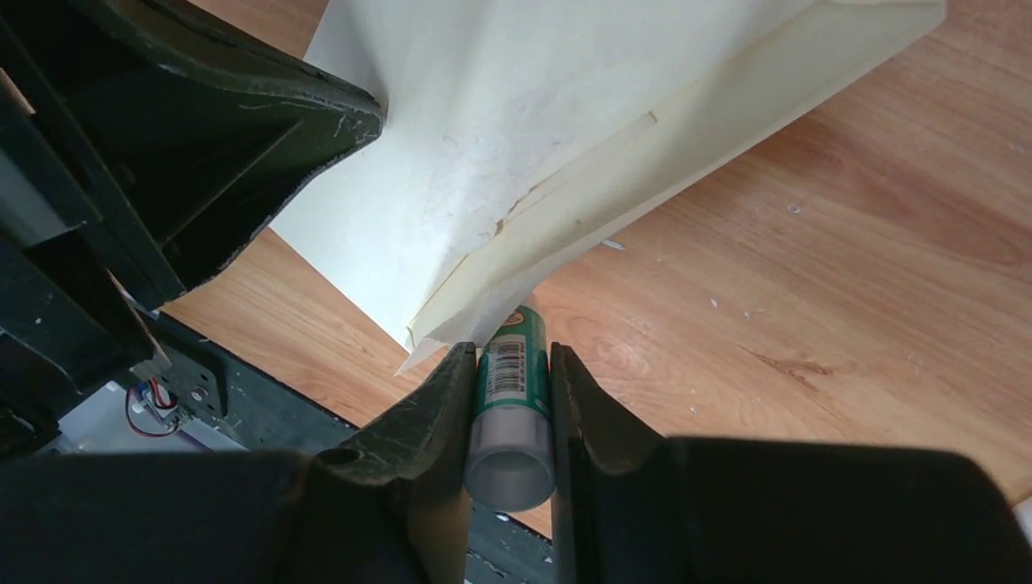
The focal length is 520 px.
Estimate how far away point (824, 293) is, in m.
0.153
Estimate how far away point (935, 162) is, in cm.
12.2
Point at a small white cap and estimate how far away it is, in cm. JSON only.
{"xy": [510, 467], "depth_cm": 11.0}
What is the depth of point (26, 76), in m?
0.071
